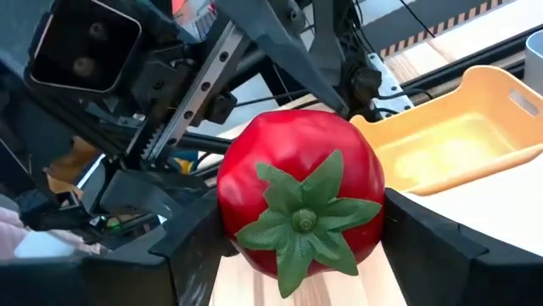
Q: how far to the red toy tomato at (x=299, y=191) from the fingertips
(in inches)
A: 1.1 inches
